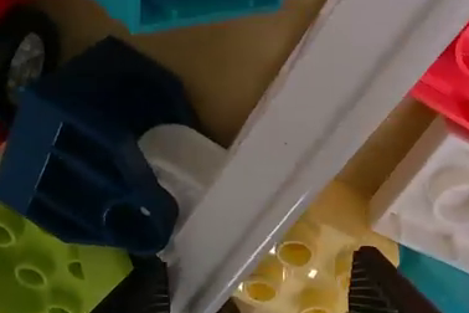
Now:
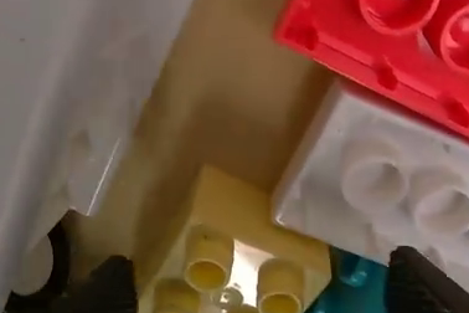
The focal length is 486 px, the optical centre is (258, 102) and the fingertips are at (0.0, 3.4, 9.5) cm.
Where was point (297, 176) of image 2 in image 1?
[398, 195]
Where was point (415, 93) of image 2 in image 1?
out of view
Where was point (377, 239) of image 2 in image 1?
[457, 247]
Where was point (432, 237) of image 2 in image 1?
out of view
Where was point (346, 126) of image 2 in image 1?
[447, 159]
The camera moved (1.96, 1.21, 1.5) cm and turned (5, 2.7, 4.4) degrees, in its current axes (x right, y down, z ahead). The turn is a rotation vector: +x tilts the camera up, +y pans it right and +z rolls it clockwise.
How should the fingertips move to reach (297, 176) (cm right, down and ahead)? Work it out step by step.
Same point in image 1: (398, 195)
Lens distortion: small
With the camera's turn undone = (398, 195) rotated by (-5, -2.7, -4.4) degrees = (384, 228)
Shift in x = 384 - 297 = 87 px
Pixels from centre = 384 - 258 = 126 px
Depth = (focal length × move right - pixels from centre × move ahead) / shift = (486 × 1.96 - 126 × 1.5) / 87 = (952.56 - 189) / 87 = 763.56 / 87 = 8.8 cm
Right of the camera = (x - centre x) × depth / focal length = (297 - 258) × 8.8 / 486 = 0.7 cm
Down from the camera = (y - centre y) × depth / focal length = (176 - 102) × 8.8 / 486 = 1.3 cm
Offset = (right, down, depth) - fingertips = (0.7, 1.3, 8.8) - (0.0, 3.4, 9.5) = (0.7, -2.1, -0.7) cm
Would the fingertips close on that exact spot? no
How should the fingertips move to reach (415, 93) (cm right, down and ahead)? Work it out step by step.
Same point in image 1: out of view, so can't triangulate
Depth ≈ 8.7 cm
Right of the camera = (x - centre x) × depth / focal length = (415 - 258) × 8.7 / 486 = 2.8 cm
Down from the camera = (y - centre y) × depth / focal length = (93 - 102) × 8.7 / 486 = -0.2 cm
Offset = (right, down, depth) - fingertips = (2.8, -0.2, 8.7) - (0.0, 3.4, 9.5) = (2.8, -3.6, -0.8) cm
Would the fingertips close on that exact spot? no
